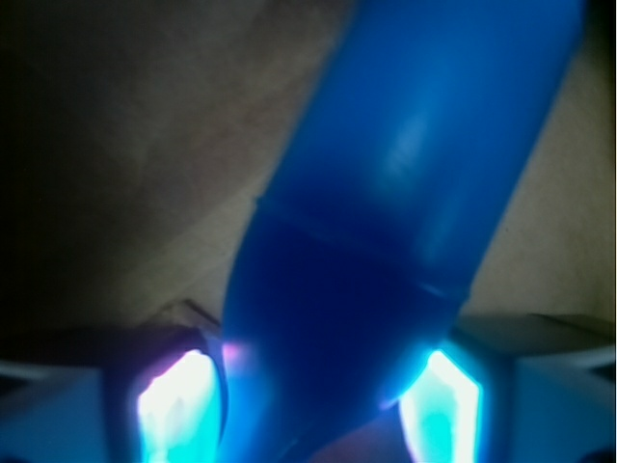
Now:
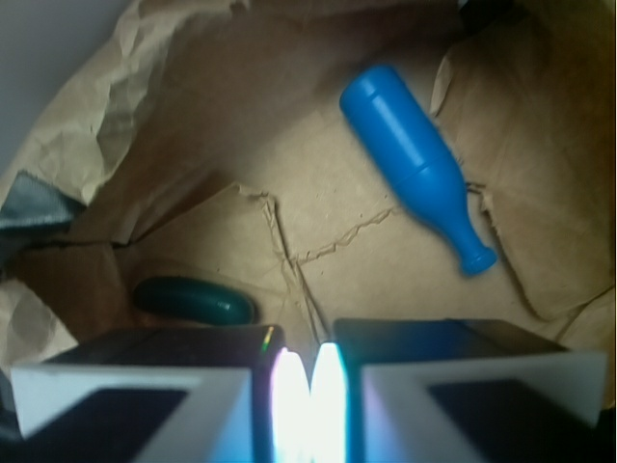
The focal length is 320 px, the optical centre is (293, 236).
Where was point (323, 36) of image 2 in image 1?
out of view
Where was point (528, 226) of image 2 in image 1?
out of view
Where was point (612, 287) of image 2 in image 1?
out of view
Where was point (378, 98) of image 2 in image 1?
moved
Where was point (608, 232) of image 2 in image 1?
out of view
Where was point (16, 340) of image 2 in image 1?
out of view
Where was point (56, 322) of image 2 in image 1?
out of view
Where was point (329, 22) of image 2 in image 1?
out of view
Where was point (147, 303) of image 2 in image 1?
out of view
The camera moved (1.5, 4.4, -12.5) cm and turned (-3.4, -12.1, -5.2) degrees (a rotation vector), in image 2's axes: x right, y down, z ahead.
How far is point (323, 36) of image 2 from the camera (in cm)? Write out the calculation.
In image 1: out of view, so can't triangulate
Depth by eye ~ 15.2 cm
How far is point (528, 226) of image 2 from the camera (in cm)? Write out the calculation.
In image 1: out of view, so can't triangulate
Depth by eye ~ 15.3 cm
